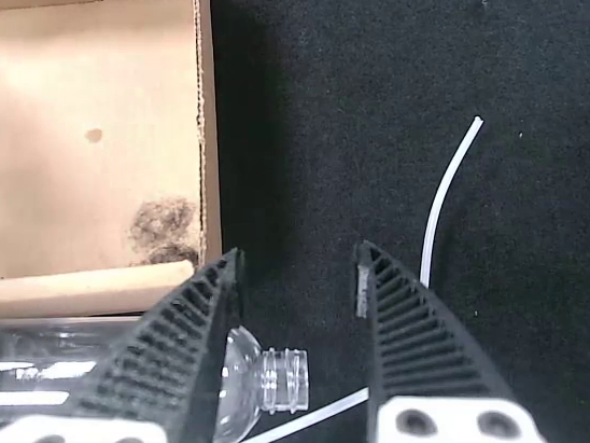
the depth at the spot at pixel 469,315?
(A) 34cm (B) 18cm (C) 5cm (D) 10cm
(B) 18cm
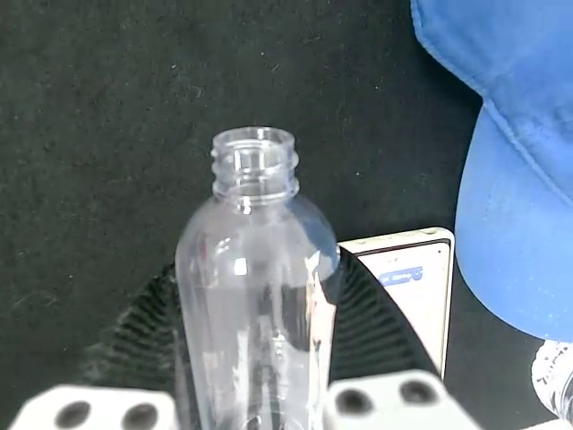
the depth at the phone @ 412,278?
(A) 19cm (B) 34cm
(A) 19cm
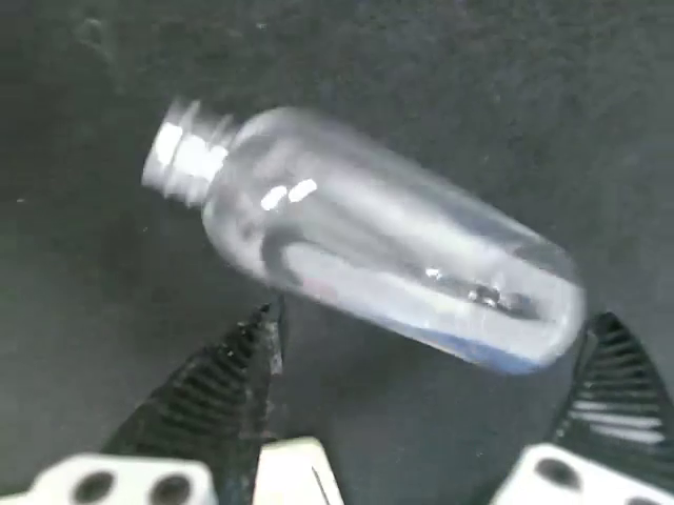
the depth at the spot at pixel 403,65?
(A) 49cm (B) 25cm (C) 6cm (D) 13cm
(D) 13cm
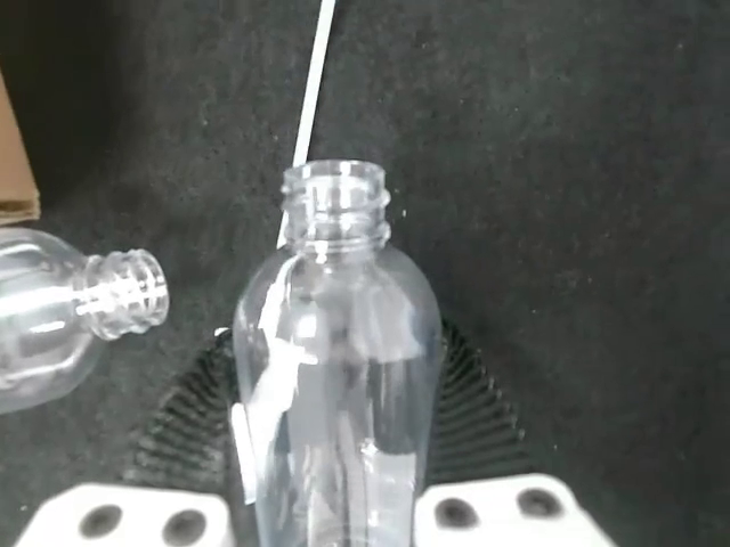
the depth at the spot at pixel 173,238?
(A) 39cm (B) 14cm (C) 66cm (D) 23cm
(B) 14cm
